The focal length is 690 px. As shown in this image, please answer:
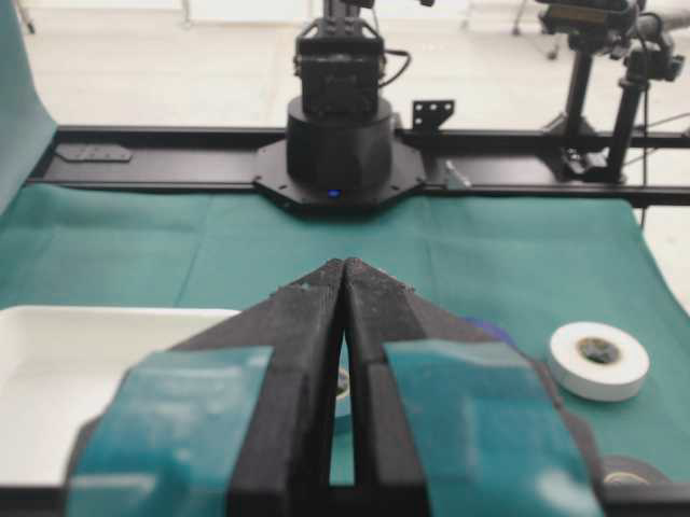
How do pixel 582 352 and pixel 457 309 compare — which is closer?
pixel 582 352

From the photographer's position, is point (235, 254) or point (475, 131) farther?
point (475, 131)

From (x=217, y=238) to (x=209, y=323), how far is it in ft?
0.681

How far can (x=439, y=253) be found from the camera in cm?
72.7

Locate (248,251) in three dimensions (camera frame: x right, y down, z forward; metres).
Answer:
(-0.092, -0.002, 0.728)

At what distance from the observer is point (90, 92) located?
118.85 inches

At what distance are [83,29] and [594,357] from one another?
4.249m

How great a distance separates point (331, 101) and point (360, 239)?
0.164m

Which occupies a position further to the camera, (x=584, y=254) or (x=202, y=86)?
(x=202, y=86)

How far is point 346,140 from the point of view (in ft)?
2.552

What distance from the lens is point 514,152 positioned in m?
0.959

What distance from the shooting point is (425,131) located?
1000 mm

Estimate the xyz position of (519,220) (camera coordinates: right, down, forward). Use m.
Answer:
(0.212, -0.038, 0.789)

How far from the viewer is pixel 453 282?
0.682 m

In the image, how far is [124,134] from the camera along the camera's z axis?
978mm

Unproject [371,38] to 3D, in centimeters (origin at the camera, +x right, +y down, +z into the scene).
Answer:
(3.9, -23.4, 74.7)

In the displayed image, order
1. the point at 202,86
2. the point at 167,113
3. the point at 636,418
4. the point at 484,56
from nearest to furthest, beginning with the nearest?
1. the point at 636,418
2. the point at 167,113
3. the point at 202,86
4. the point at 484,56

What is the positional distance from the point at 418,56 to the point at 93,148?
9.065 ft

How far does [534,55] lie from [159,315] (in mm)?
3693

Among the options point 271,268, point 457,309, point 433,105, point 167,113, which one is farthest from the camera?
point 167,113

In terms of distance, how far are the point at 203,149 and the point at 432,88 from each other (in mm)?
2279

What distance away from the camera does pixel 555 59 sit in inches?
136.33

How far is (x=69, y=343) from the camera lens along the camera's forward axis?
10.5cm
